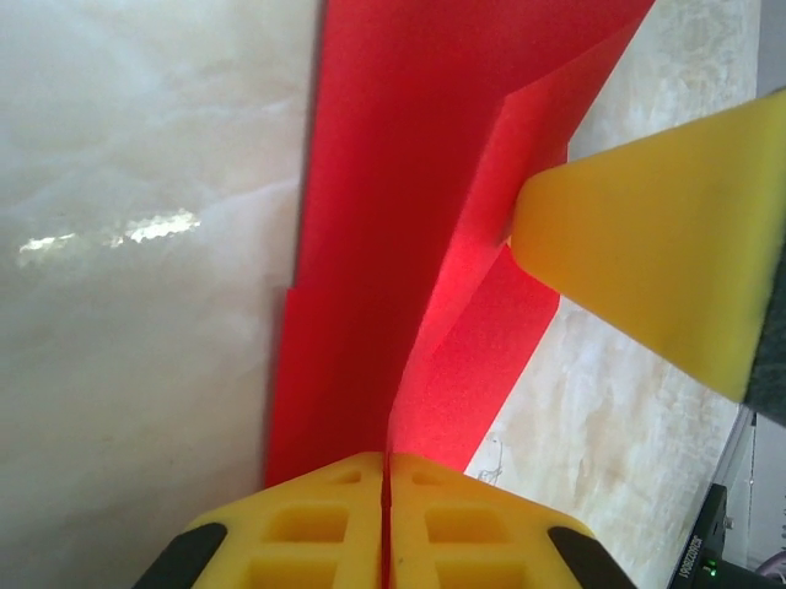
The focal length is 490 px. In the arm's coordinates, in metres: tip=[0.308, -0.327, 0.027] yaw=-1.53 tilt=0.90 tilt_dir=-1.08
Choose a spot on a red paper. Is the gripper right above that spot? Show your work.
Red paper: pixel (415, 156)
Where the gripper would land: (351, 459)
Offset right in the picture ~ 0.001 m
Offset up in the picture ~ 0.060 m
Picture right, in the arm's axes = (cos(yaw), sin(yaw)) = (cos(-1.53), sin(-1.53)) = (0.041, -0.999)
Picture up, in the arm's axes = (-sin(yaw), cos(yaw)) = (0.999, 0.041)
Move = offset right * picture right + offset up * picture up = 0.001 * (0.041, -0.999) + 0.060 * (0.999, 0.041) = (0.060, 0.001) m
New position = tip + move = (0.308, -0.327) + (0.060, 0.001) = (0.368, -0.326) m
Length of the move = sqrt(0.060**2 + 0.001**2) = 0.060 m
Lined up (within 0.02 m)? 0.060 >= 0.02, so no
